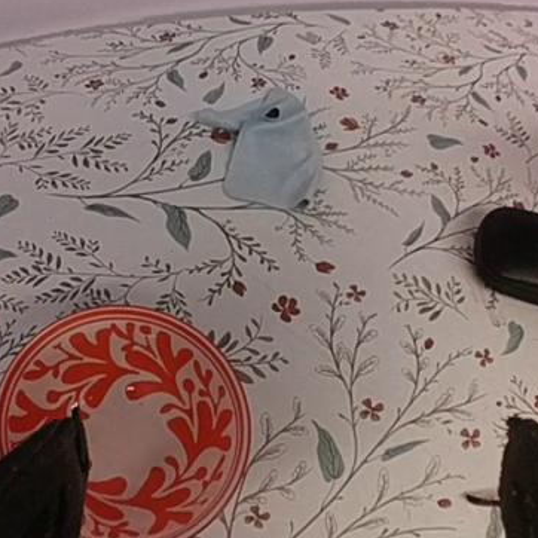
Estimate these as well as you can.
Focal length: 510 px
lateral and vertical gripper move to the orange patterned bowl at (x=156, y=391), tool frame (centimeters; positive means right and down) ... [-6.9, 10.5]
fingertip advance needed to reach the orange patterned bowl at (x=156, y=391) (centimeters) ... 11.2
